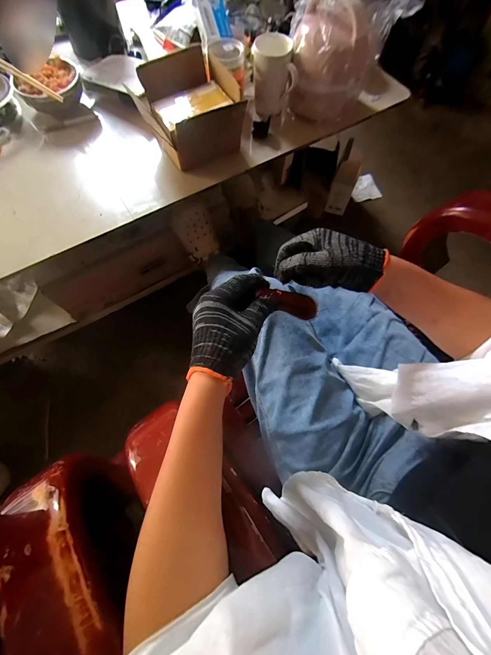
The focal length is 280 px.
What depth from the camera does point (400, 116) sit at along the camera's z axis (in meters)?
1.30

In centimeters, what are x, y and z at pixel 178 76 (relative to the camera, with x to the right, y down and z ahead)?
(-13.5, -51.0, 57.9)

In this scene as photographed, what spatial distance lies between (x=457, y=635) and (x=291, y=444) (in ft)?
1.01

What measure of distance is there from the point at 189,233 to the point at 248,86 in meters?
0.39

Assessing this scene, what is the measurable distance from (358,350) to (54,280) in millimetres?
712

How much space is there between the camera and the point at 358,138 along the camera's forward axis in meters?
1.19

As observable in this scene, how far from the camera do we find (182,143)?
546 mm

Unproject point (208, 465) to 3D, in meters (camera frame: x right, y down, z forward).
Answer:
(-0.033, 0.125, 0.257)

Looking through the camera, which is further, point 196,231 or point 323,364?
point 196,231

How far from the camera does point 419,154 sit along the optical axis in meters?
1.28

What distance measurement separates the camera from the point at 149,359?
0.91 metres

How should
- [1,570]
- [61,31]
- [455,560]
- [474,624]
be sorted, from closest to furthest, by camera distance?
1. [474,624]
2. [455,560]
3. [1,570]
4. [61,31]

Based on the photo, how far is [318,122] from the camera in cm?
65.3

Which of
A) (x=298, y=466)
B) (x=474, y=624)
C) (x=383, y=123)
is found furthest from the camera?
(x=383, y=123)

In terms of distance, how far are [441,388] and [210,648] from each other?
31.0 cm

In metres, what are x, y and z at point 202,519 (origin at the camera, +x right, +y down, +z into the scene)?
(-0.035, 0.157, 0.233)

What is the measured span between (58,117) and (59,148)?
0.237 ft

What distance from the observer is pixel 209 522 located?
0.24 m

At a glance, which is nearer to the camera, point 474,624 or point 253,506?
point 474,624

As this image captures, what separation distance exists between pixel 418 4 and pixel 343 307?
1.877 ft

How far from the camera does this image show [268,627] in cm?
19.5

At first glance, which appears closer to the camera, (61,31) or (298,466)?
(298,466)

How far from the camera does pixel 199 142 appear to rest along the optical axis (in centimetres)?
55.9
